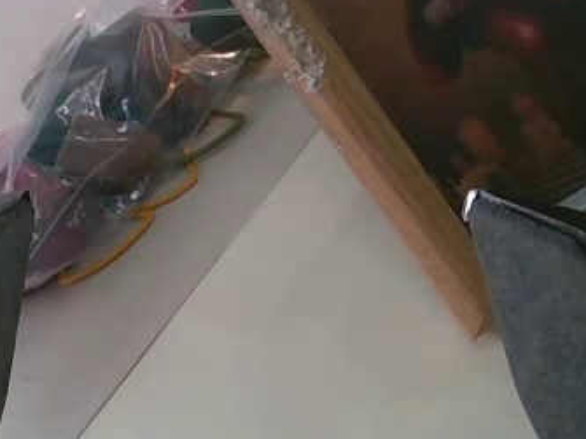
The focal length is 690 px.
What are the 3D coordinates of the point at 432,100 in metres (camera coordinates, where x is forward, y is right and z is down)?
(0.186, 0.036, -0.031)

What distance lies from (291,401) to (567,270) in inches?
5.46

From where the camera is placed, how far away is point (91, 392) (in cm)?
27.7

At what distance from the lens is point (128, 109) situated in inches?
14.88

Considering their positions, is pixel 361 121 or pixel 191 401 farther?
pixel 191 401

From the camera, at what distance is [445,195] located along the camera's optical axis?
18.8 centimetres

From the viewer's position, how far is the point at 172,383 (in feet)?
0.82

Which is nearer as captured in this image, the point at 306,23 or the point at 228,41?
the point at 306,23

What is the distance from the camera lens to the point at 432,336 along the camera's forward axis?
0.658ft

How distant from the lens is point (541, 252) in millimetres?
90

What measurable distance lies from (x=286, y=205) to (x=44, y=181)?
0.466 ft

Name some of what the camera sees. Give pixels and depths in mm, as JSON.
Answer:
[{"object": "portrait", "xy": [478, 2], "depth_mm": 183}]

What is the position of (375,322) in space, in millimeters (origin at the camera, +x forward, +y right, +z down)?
(217, 24, 31)

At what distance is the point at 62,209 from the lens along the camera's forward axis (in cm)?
34.9

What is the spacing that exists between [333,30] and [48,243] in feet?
0.70

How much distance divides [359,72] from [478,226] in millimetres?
88

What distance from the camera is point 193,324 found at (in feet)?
0.90

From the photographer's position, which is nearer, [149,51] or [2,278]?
[2,278]
